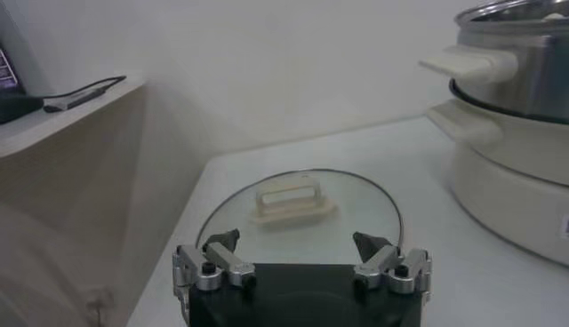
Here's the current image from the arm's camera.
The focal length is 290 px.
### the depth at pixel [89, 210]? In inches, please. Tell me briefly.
The range from the camera to pixel [89, 210] is 28.4 inches.

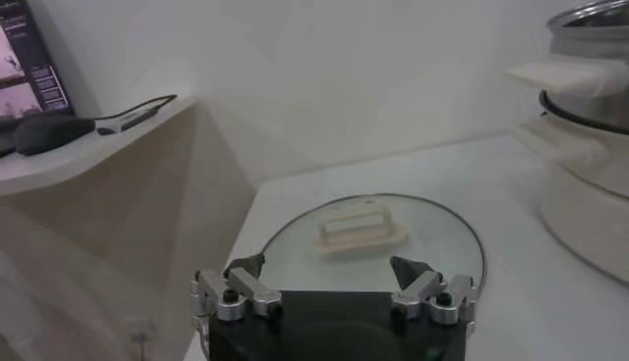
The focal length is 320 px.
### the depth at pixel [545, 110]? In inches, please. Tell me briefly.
The range from the camera to pixel [545, 110] is 11.9 inches.

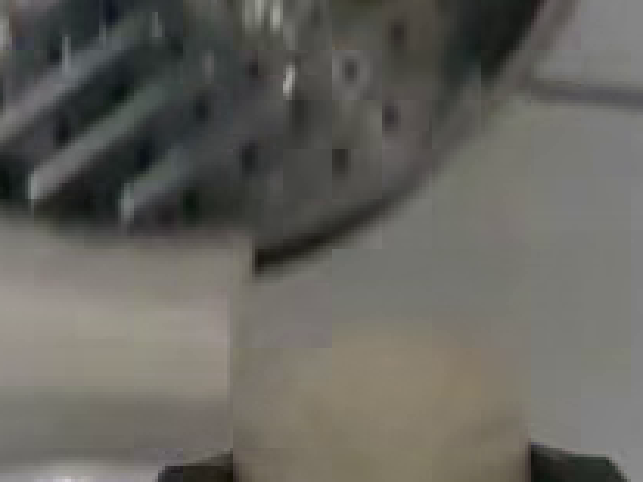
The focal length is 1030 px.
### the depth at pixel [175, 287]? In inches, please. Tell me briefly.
The range from the camera to pixel [175, 287] is 11.4 inches.

